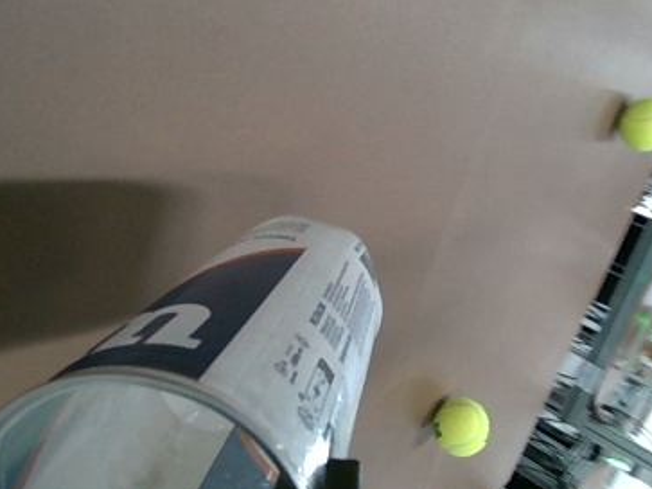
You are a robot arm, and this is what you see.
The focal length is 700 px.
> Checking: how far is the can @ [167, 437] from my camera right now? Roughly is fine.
about 8 inches
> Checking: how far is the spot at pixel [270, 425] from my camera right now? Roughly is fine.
about 6 inches
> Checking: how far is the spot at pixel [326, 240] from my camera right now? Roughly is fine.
about 10 inches
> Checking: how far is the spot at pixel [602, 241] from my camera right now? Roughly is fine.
about 45 inches
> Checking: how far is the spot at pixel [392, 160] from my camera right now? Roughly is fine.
about 19 inches
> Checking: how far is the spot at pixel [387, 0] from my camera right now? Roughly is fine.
about 16 inches
